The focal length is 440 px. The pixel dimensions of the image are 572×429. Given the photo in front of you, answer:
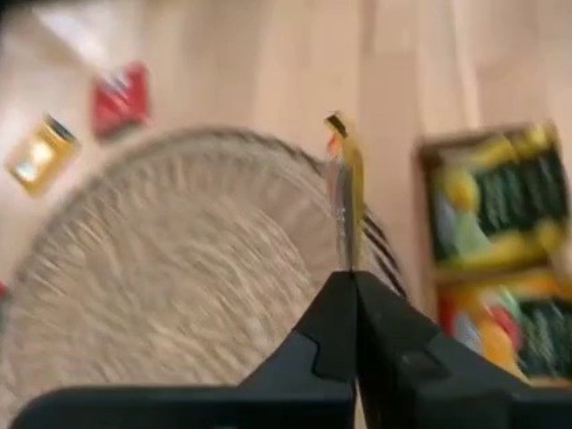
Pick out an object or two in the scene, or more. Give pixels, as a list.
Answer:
- sachet (343,194)

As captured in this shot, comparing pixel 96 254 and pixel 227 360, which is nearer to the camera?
pixel 227 360

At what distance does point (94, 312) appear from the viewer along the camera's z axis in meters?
0.390

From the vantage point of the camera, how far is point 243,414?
0.033 meters

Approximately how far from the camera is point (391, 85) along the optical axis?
1.208 ft

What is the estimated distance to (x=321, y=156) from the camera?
1.209 feet

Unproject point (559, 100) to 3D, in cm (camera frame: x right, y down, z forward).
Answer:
(20.1, -8.4, 31.7)

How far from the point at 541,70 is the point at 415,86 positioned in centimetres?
9.3

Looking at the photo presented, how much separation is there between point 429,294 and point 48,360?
334 millimetres

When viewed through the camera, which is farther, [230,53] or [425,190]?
[230,53]

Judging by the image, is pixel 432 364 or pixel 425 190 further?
pixel 425 190

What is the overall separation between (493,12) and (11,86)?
1.773ft

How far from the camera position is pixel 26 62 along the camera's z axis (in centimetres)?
55.2

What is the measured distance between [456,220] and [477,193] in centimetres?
2.2

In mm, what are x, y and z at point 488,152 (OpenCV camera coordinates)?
(119, -37, 256)

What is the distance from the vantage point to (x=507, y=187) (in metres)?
0.243

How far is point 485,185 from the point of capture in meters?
0.254

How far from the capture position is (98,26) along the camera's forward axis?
20.76 inches
